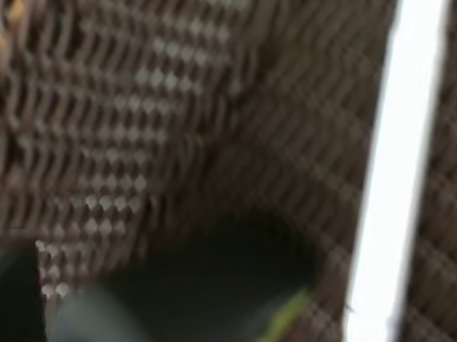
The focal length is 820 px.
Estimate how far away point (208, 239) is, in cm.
25.4
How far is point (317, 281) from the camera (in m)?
0.278
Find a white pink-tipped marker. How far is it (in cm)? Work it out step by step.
Pixel: (400, 150)
Edge pixels: (370, 154), (427, 163)
Size in the image = √((427 - 370)² + (163 - 154)²) = 58 px
Actual size ≈ 1.7 cm
Depth = focal length × actual size / size in the image = 820 × 1.7 / 58 = 24.0 cm
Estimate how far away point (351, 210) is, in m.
0.274
